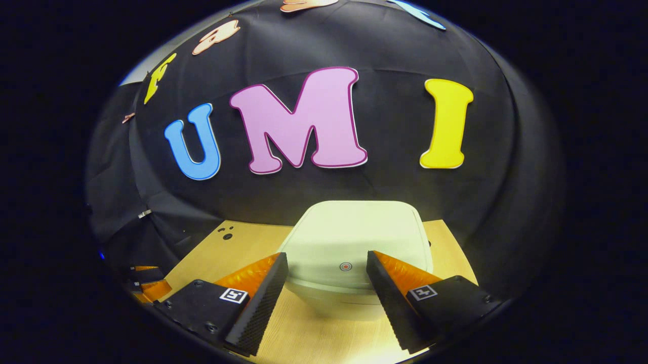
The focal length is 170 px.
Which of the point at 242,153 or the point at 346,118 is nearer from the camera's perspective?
the point at 346,118

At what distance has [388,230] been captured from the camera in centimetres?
21.3

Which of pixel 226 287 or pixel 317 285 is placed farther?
pixel 317 285

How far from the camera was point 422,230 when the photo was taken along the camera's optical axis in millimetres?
195

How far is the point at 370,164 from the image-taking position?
0.421 m

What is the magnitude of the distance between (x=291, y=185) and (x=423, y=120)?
0.437 metres

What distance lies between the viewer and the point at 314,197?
1.720 feet

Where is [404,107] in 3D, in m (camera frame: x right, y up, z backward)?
(0.192, 0.218, -0.312)

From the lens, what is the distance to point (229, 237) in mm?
656

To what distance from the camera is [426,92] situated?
272mm

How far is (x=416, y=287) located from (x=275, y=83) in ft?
1.582

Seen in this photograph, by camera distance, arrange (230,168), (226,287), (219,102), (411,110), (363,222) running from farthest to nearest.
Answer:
(230,168)
(219,102)
(411,110)
(363,222)
(226,287)

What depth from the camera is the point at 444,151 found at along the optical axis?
35.0 cm

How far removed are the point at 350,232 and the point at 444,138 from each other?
1.237ft

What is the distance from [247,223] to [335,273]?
0.742 meters

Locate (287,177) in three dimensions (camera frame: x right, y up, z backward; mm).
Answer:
(-112, 34, -483)

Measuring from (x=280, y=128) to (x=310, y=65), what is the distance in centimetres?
20.5

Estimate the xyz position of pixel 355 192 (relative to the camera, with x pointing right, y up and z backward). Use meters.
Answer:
(0.094, -0.020, -0.489)

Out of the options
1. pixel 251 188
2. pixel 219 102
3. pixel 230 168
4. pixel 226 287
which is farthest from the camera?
pixel 251 188

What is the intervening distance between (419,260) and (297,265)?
5.86 inches

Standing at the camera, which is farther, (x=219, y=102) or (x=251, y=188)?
(x=251, y=188)

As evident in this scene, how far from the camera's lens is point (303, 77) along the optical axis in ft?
1.000

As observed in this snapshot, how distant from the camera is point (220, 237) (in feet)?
2.157
